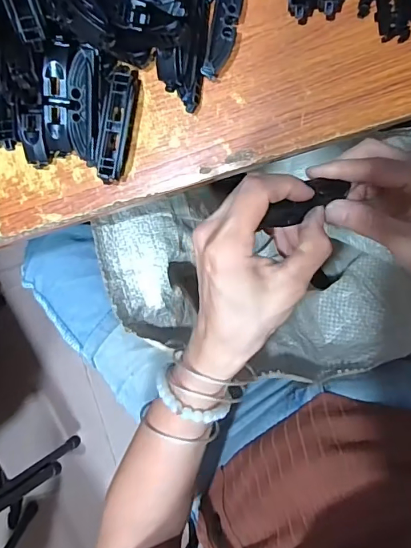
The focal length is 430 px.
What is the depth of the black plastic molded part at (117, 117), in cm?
31.7
